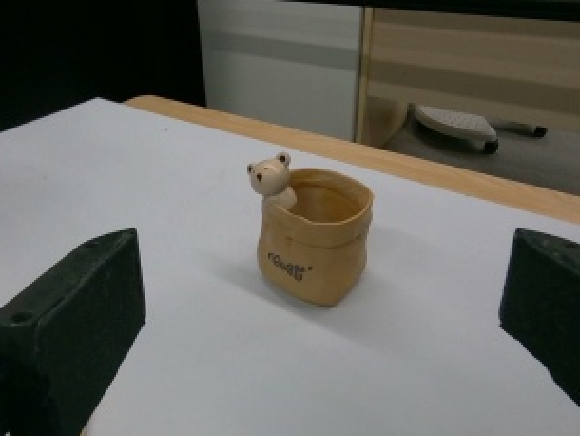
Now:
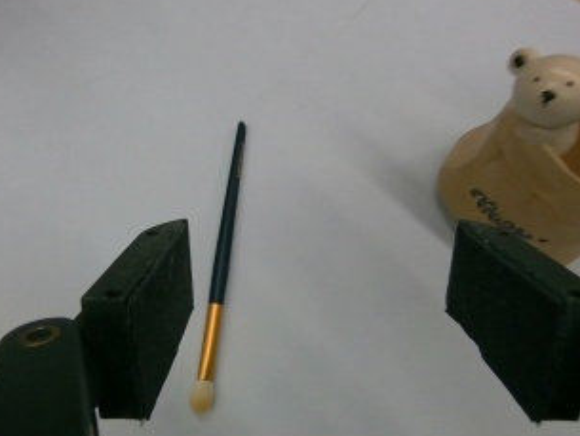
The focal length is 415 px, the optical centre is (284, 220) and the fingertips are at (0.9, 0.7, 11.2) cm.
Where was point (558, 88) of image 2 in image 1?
[261, 171]
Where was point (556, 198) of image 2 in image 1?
[296, 234]
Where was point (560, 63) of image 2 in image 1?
[263, 163]
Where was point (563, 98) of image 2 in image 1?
[265, 175]
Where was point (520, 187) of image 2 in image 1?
[280, 237]
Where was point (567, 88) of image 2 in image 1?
[265, 170]
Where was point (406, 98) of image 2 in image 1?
[238, 229]
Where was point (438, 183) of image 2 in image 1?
[259, 267]
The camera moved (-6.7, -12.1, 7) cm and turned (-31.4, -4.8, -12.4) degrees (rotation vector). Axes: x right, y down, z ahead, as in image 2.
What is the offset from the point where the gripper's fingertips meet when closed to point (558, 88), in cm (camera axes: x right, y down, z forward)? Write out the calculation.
In image 1: (261, 171)
Lens distortion: small
With the camera's turn undone = (261, 171) rotated by (31.4, 4.8, 12.4) degrees = (339, -105)
Shift in x = 339 - 558 = -219 px
Pixels from centre = 339 - 284 = 55 px
Depth = (focal length × move right - pixels from centre × move ahead) / shift = (415 × (-6.7) - 55 × 7) / (-219) = (-2780.5 - 385) / (-219) = -3165.5 / (-219) = 14.5 cm
Right of the camera = (x - centre x) × depth / focal length = (558 - 284) × 14.5 / 415 = 9.6 cm
Down from the camera = (y - centre y) × depth / focal length = (88 - 220) × 14.5 / 415 = -4.6 cm
From the fingertips = (right, down, depth) - fingertips = (9.6, -4.6, 14.5) - (0.9, 0.7, 11.2) = (8.7, -5.3, 3.3) cm
Between the fingers? no
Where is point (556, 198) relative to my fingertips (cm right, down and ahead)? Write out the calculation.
In image 1: (296, 234)
Lens distortion: small
With the camera's turn undone = (296, 234) rotated by (31.4, 4.8, 12.4) degrees = (360, -6)
Shift in y = -6 - 198 = -204 px
Pixels from centre = -6 - 220 = -226 px
Depth = (focal length × move down - pixels from centre × move ahead) / shift = (415 × (-12.1) - (-226) × 7) / (-204) = (-5021.5 - (-1582)) / (-204) = -3439.5 / (-204) = 16.9 cm
Right of the camera = (x - centre x) × depth / focal length = (556 - 284) × 16.9 / 415 = 11.1 cm
Down from the camera = (y - centre y) × depth / focal length = (198 - 220) × 16.9 / 415 = -0.9 cm
From the fingertips = (right, down, depth) - fingertips = (11.1, -0.9, 16.9) - (0.9, 0.7, 11.2) = (10.2, -1.6, 5.7) cm
Between the fingers? no
